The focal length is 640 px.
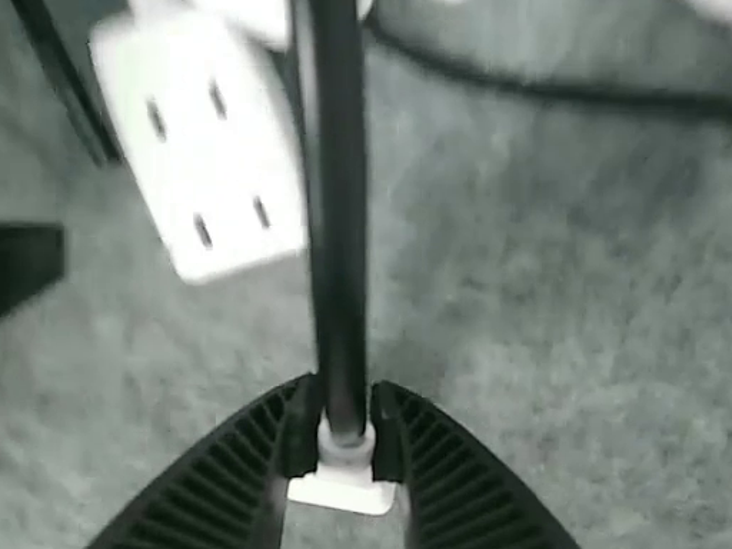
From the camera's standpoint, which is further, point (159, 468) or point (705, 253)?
point (159, 468)

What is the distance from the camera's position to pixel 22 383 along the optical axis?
16.0cm

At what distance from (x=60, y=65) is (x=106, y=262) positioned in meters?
0.042

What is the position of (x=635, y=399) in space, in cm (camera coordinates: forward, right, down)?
(15.4, 6.6, 3.0)

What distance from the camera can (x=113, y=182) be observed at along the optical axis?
143 millimetres

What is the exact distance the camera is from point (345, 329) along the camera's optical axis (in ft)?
0.344

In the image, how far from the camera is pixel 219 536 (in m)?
0.086

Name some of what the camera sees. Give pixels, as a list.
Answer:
- two-prong plug (342, 491)

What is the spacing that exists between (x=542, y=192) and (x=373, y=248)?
39 millimetres

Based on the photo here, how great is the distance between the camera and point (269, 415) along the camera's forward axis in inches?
4.47

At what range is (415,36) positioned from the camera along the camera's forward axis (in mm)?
131

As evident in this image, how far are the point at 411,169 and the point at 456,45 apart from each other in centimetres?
2.6

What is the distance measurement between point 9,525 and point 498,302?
0.142 meters

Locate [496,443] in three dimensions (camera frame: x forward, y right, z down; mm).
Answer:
(160, 33, 43)

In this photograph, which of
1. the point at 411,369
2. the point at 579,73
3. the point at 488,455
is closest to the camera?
the point at 488,455

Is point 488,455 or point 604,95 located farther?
point 604,95

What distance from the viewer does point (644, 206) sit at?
0.458ft

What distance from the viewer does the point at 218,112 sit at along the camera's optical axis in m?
0.119
